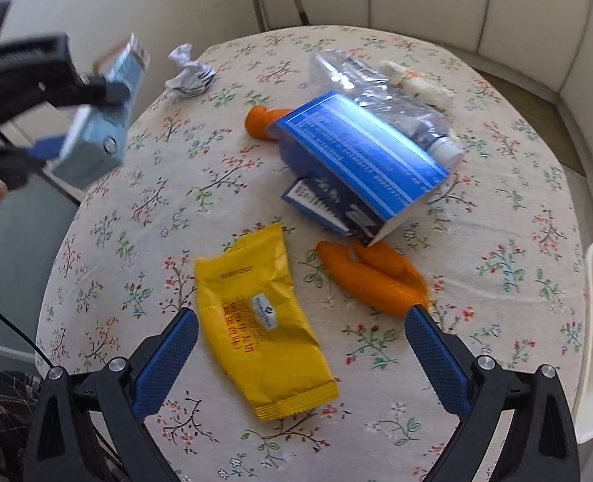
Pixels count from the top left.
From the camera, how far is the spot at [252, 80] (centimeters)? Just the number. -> 27.9
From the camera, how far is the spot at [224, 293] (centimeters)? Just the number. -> 17.2
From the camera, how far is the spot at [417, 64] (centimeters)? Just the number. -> 25.7
